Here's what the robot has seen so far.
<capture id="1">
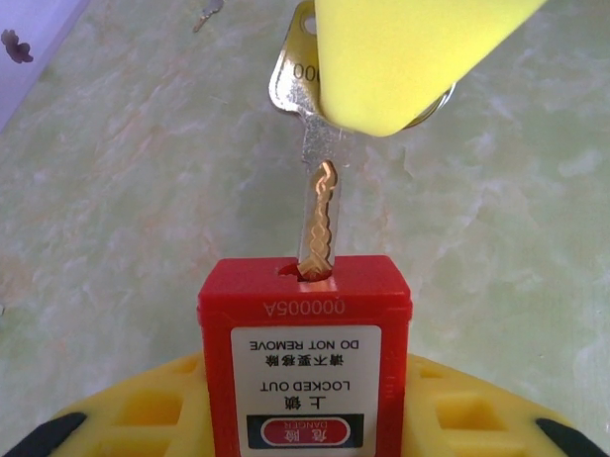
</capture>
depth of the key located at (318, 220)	7.2 cm
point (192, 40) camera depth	42.6 cm
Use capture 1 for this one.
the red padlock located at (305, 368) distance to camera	7.0 cm
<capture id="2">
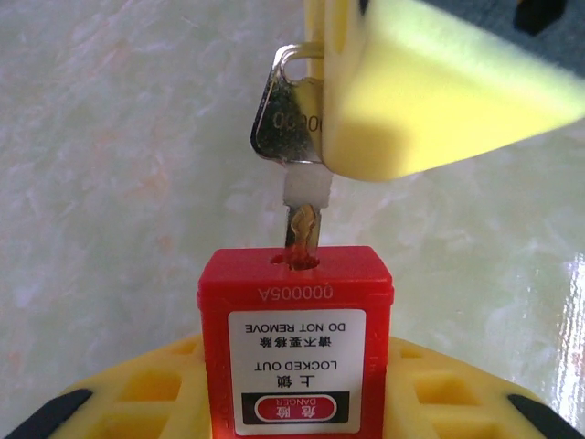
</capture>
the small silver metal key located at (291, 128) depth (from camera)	7.0 cm
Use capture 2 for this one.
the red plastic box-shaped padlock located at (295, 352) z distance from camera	7.0 cm
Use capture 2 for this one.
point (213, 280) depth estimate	6.8 cm
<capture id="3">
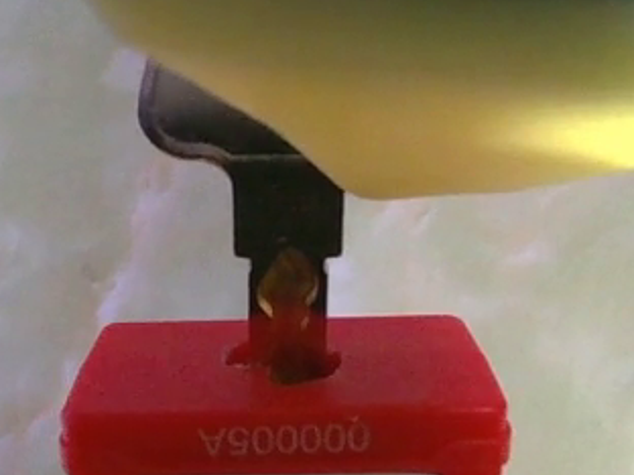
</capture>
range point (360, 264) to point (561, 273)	4.0 cm
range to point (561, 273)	15.9 cm
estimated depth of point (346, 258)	17.1 cm
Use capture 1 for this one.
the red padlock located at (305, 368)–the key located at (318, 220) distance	2.7 cm
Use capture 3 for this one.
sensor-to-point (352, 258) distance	17.1 cm
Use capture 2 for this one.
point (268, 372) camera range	7.1 cm
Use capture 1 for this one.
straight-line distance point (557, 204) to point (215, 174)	24.6 cm
